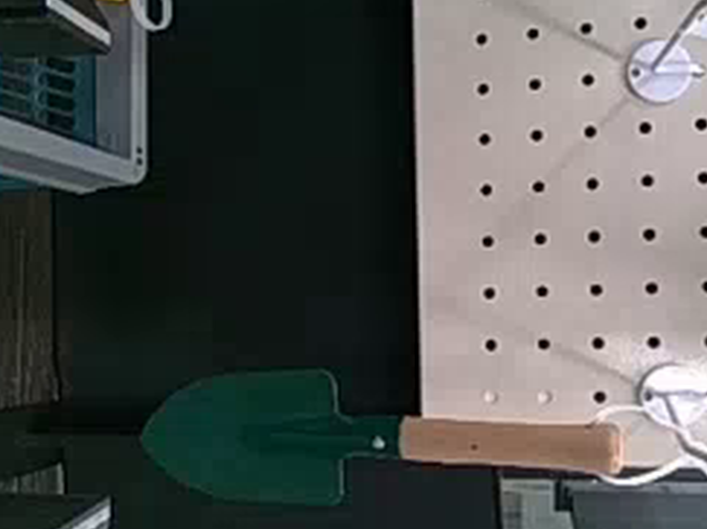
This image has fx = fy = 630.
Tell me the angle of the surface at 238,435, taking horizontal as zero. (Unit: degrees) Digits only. 3
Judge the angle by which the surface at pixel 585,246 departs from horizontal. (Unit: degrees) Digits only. 4
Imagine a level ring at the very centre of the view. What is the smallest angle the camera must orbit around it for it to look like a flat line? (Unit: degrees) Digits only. 76
